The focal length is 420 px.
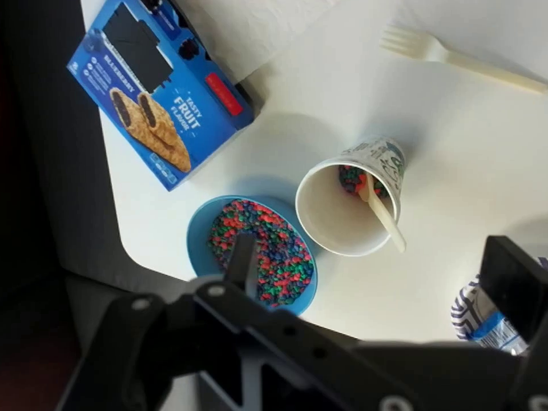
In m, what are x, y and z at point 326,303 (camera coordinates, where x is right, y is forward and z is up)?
(0.072, 0.569, -0.135)

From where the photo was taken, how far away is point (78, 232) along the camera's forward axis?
3.843 ft

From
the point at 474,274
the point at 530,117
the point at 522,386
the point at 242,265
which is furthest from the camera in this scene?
the point at 474,274

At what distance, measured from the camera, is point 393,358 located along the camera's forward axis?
9.1cm

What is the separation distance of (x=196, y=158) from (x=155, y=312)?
1.345 feet

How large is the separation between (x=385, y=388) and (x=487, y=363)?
0.032 m

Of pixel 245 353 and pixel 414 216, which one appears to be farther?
pixel 414 216

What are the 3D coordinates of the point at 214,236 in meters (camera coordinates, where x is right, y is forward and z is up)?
(-0.077, 0.549, -0.040)

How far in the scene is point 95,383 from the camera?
83 mm

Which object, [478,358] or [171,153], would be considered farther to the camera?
[171,153]

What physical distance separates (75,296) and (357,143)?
3.904 feet

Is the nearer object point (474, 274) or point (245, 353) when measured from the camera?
point (245, 353)

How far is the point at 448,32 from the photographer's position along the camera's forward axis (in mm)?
371

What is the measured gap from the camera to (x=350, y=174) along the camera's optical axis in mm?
430

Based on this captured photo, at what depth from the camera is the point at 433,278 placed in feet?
1.581

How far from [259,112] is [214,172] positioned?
111mm

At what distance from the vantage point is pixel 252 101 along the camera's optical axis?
18.67 inches

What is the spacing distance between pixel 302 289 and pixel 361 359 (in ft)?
1.447

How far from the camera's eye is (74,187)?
1.091 metres

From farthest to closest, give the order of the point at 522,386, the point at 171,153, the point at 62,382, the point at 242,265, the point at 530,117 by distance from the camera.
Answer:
the point at 62,382
the point at 171,153
the point at 530,117
the point at 242,265
the point at 522,386

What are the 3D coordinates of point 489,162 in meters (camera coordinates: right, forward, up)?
(0.211, 0.403, 0.042)

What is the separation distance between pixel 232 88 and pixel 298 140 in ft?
0.305

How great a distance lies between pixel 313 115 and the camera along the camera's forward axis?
459 mm
